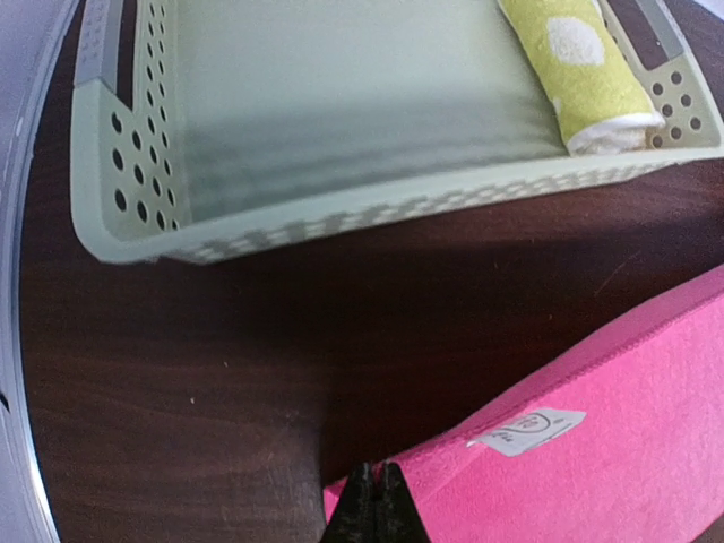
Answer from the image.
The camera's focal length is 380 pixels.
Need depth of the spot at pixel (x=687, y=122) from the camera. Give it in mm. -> Approximately 150 mm.
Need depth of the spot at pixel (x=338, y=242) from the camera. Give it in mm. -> Approximately 183 mm.
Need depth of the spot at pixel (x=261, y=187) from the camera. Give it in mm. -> Approximately 178 mm.
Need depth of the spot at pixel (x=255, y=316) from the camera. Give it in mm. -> Approximately 174 mm.
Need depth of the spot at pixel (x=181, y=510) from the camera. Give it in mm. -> Approximately 160 mm.
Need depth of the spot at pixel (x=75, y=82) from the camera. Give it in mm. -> Approximately 88 mm.
